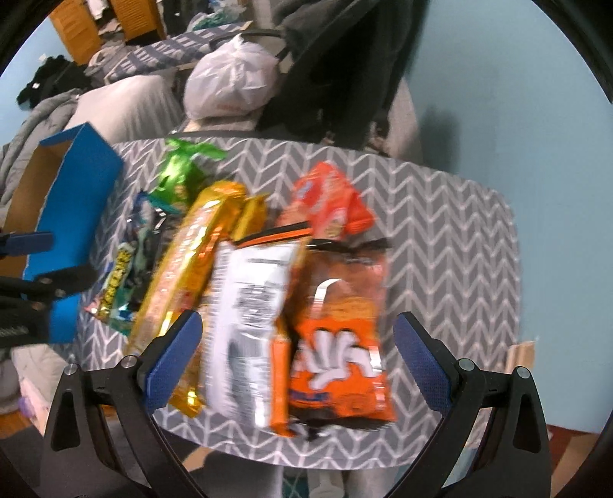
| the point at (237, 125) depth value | 53.8 centimeters. |
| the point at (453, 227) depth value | 25.3 centimeters. |
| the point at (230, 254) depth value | 16.6 centimeters. |
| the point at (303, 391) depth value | 13.8 centimeters. |
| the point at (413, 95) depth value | 66.3 centimeters. |
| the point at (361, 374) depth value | 13.4 centimeters. |
